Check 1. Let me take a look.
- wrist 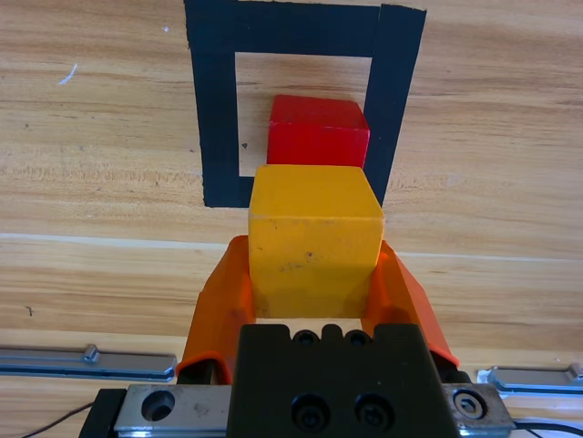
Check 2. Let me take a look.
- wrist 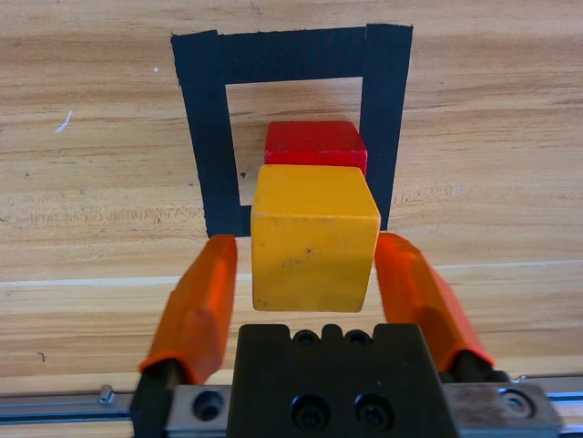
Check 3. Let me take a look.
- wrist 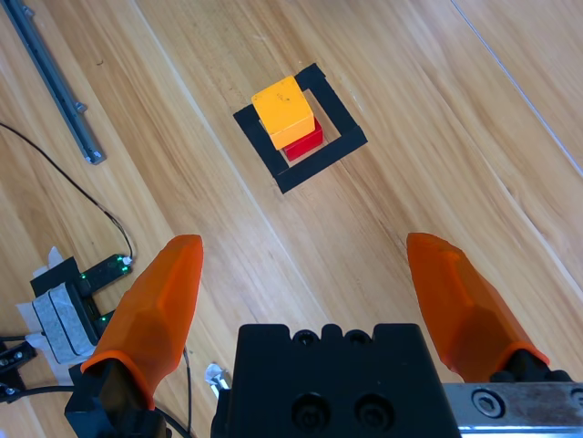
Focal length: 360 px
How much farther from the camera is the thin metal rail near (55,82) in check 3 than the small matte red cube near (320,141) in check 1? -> 24.4 cm.
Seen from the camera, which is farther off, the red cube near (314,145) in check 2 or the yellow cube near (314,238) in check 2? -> The red cube.
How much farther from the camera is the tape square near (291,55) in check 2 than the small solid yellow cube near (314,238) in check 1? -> 4.5 cm.
